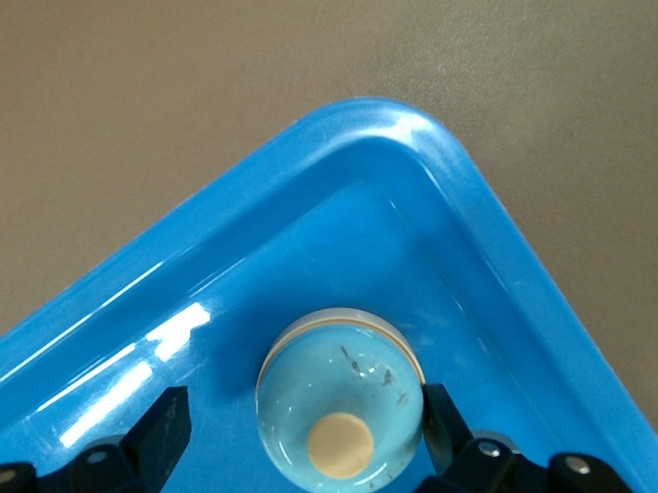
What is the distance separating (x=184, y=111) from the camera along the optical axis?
158 mm

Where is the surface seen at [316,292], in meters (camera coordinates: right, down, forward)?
(-0.006, 0.017, 0.158)

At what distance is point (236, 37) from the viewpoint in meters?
0.156

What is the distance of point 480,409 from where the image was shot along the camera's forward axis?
0.158 m

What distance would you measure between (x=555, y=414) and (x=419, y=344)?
0.181 ft

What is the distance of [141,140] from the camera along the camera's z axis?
159 mm

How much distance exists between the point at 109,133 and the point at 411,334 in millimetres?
146

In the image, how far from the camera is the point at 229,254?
149 mm

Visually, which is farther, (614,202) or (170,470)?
(614,202)

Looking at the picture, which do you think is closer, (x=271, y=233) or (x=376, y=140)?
(x=376, y=140)

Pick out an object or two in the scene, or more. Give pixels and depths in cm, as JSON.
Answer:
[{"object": "light blue bell", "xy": [339, 406], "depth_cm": 11.7}, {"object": "tray floor", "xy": [309, 258], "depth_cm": 15.7}]

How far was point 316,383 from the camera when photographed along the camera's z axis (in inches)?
4.67

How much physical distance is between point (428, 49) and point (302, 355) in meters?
0.124

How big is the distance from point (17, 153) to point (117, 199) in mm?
45

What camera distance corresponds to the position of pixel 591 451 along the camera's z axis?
14.2 cm

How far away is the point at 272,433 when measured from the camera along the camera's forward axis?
12.3 centimetres

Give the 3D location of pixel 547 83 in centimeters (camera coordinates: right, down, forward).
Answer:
(8.4, -6.4, 15.4)
